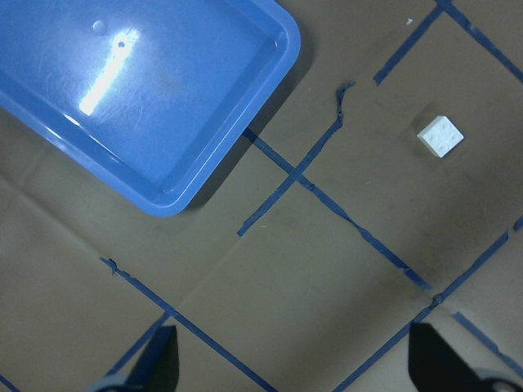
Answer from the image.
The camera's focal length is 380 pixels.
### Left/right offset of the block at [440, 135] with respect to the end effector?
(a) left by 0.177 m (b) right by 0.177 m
(b) right by 0.177 m

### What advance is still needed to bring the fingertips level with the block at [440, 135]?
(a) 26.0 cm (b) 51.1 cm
(a) 26.0 cm

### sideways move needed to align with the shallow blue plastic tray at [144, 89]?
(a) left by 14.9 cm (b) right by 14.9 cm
(a) left by 14.9 cm

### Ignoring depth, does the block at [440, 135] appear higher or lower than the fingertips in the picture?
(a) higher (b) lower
(a) higher

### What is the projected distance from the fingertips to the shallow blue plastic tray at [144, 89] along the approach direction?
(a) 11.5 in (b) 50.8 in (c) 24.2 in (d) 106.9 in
(a) 11.5 in

